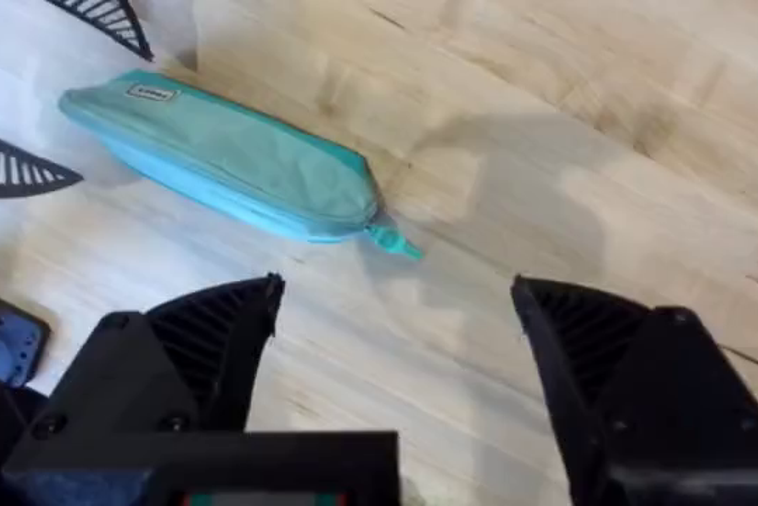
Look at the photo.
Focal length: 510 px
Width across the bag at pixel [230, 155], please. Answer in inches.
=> about 3.1 in
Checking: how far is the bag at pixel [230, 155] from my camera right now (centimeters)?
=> about 36.0 cm
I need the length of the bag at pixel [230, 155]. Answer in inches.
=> about 10.5 in
